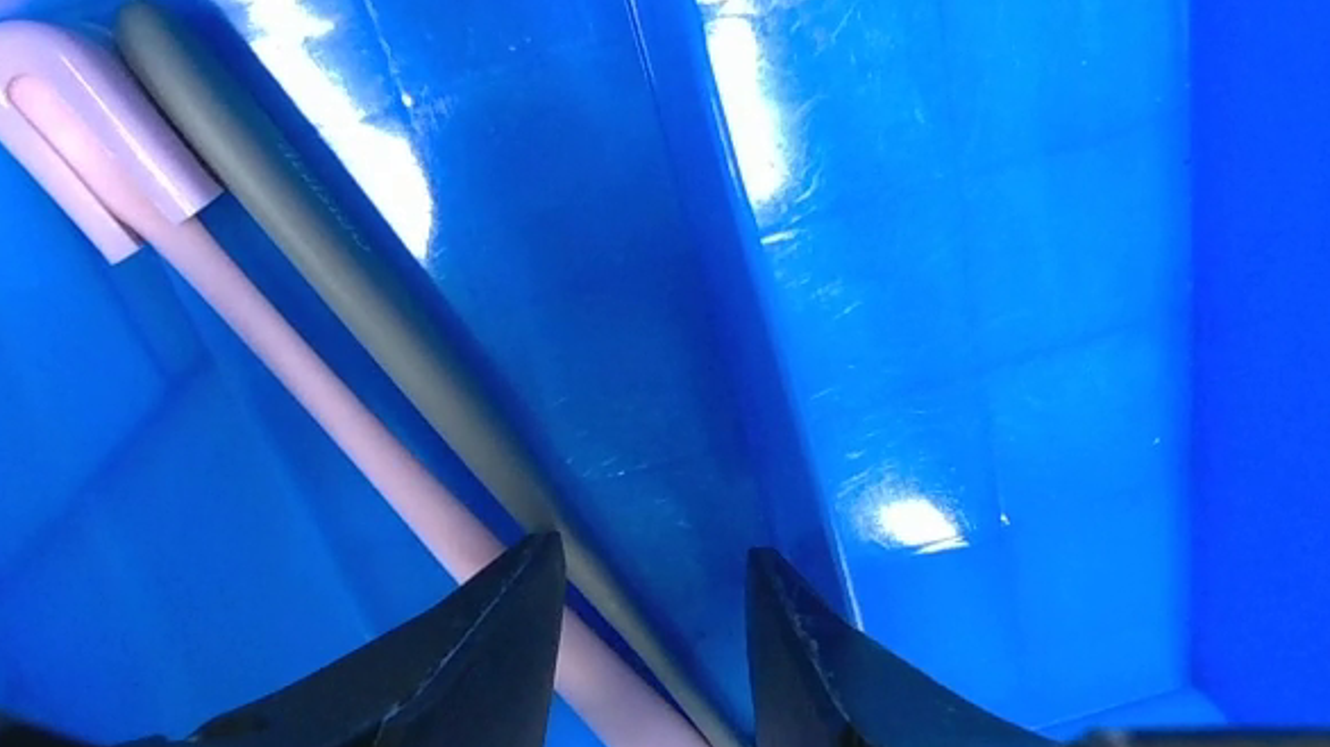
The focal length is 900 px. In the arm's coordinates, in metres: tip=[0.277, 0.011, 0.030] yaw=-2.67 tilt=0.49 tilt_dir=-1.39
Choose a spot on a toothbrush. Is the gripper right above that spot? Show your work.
Toothbrush: at (55, 96)
Spot straight below the gripper: (641, 528)
Offset right in the picture ≈ -0.069 m
Offset up in the picture ≈ 0.073 m
Picture right, in the arm's axes = (cos(yaw), sin(yaw)) = (cos(-2.67), sin(-2.67)) = (-0.891, -0.454)
Picture up, in the arm's axes = (-sin(yaw), cos(yaw)) = (0.454, -0.891)
Move = offset right × picture right + offset up × picture up = -0.069 × (-0.891, -0.454) + 0.073 × (0.454, -0.891) = (0.095, -0.034) m
New position = tip + move = (0.277, 0.011) + (0.095, -0.034) = (0.372, -0.023) m
Distance to move = √(0.095² + (-0.034)²) = 0.101 m
Lined up (within 0.02 m)? 0.101 ≥ 0.02, so no
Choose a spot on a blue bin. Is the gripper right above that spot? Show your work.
Blue bin: at (847, 244)
Spot straight below the gripper: (641, 528)
Offset right in the picture ≈ 0.034 m
Offset up in the picture ≈ 0.050 m
Picture right, in the arm's axes = (cos(yaw), sin(yaw)) = (cos(-2.67), sin(-2.67)) = (-0.891, -0.454)
Picture up, in the arm's axes = (-sin(yaw), cos(yaw)) = (0.454, -0.891)
Move = offset right × picture right + offset up × picture up = 0.034 × (-0.891, -0.454) + 0.050 × (0.454, -0.891) = (-0.008, -0.060) m
New position = tip + move = (0.277, 0.011) + (-0.008, -0.060) = (0.269, -0.049) m
Distance to move = √((-0.008)² + (-0.060)²) = 0.061 m
Lined up (within 0.02 m)? 0.061 ≥ 0.02, so no
